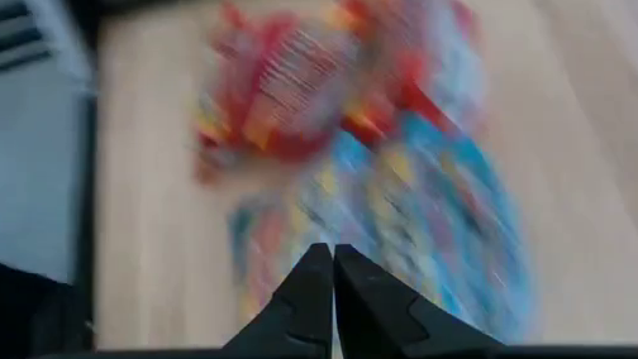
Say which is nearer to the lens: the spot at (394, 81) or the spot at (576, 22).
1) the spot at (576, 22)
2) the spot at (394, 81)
2
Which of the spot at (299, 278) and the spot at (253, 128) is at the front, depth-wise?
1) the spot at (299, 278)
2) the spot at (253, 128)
1
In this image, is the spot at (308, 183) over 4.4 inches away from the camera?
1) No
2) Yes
2
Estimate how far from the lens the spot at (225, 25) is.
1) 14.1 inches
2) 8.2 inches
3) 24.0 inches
1
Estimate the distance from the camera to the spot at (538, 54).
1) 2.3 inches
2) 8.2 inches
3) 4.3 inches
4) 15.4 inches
4
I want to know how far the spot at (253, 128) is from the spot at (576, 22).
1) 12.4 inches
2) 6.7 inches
1
